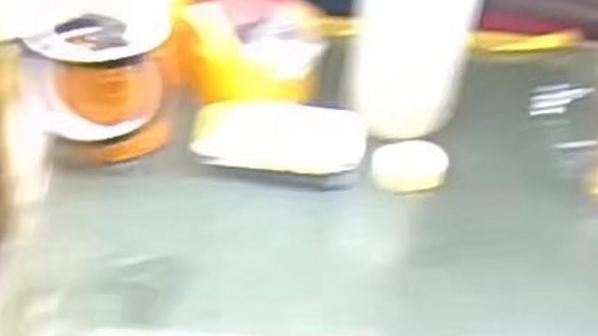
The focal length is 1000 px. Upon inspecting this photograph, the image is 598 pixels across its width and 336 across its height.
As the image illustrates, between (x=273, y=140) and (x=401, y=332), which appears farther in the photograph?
(x=273, y=140)

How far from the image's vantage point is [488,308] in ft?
2.309

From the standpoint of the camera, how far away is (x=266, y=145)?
0.740 meters

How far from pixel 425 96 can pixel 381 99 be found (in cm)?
3.4

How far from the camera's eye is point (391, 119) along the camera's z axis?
0.771 metres

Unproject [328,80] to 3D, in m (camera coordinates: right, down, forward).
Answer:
(0.023, -0.070, 0.805)

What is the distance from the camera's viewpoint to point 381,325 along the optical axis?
0.663 metres

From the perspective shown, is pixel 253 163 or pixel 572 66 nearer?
pixel 253 163

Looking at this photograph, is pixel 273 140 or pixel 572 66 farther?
pixel 572 66

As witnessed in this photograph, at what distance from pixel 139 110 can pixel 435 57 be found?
0.224 m

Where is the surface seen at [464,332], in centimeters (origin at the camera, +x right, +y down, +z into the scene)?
(11.0, 11.0, 67.5)

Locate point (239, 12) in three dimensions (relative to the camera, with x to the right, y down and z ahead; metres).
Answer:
(-0.047, -0.124, 0.793)

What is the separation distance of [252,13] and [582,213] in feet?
1.018

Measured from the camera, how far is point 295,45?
77.1 centimetres

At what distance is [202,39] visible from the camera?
763mm

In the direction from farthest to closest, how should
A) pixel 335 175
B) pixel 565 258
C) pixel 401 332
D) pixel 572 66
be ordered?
pixel 572 66 → pixel 565 258 → pixel 335 175 → pixel 401 332

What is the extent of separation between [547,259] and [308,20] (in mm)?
272

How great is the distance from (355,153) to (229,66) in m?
0.123

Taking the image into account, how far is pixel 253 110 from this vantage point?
0.763m

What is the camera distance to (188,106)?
0.755m

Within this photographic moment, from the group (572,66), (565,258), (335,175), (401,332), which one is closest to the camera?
(401,332)

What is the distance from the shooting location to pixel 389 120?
77.1cm

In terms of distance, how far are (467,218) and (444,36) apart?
0.170 meters
